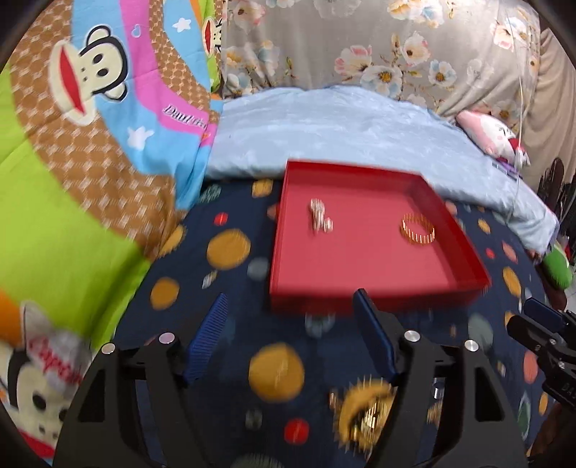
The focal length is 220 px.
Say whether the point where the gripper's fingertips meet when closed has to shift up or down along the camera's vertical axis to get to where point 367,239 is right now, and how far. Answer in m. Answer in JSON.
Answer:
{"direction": "up", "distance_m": 0.027}

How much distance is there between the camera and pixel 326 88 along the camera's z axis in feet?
3.034

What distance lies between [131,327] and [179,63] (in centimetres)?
64.5

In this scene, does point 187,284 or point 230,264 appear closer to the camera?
point 187,284

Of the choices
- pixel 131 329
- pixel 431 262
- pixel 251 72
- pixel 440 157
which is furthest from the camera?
pixel 251 72

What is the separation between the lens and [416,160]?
42.4 cm

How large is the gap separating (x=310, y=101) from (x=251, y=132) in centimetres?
48.8

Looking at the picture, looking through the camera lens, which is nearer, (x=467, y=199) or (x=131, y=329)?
(x=131, y=329)

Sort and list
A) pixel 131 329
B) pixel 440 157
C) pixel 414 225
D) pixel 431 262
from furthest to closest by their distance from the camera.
pixel 440 157 > pixel 414 225 > pixel 431 262 > pixel 131 329

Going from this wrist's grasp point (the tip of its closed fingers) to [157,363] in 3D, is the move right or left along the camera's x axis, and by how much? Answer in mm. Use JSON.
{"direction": "left", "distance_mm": 43}

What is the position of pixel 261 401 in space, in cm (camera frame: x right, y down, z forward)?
(-2.1, 13.7, 14.2)

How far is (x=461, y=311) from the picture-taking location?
19.2cm

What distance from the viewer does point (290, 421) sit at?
13.0cm

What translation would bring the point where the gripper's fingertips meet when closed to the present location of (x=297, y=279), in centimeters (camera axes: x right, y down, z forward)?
(1.1, 1.5, 10.4)

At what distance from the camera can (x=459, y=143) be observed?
0.681m

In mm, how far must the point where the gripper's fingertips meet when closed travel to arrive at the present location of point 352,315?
104

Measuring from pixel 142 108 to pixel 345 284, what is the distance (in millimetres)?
490

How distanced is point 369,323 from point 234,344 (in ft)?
0.458

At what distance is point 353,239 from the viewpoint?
0.282 meters

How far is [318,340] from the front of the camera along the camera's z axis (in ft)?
0.602

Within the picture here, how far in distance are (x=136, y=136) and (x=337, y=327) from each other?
438 millimetres

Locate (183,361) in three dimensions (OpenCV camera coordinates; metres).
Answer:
(-0.037, 0.045, 0.062)

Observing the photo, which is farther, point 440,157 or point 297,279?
point 440,157

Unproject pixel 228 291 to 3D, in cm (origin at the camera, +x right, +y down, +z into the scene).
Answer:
(-6.3, 6.1, 22.3)

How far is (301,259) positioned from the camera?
0.838 feet

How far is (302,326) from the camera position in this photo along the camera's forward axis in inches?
7.63

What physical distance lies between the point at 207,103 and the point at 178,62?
176mm
